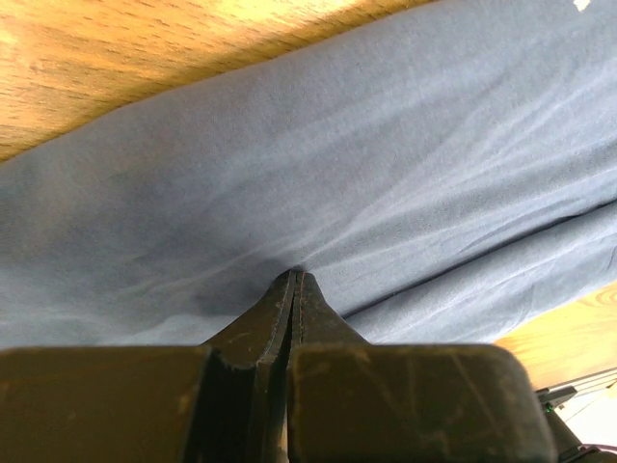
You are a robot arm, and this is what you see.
The cloth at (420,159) is how far from the camera? Answer in a sentence. The cloth sits 13.1 centimeters from the camera.
Should the TCP slide left or right to align with the cloth? Answer in a sentence. With respect to the fingers, the cloth is located on the right.
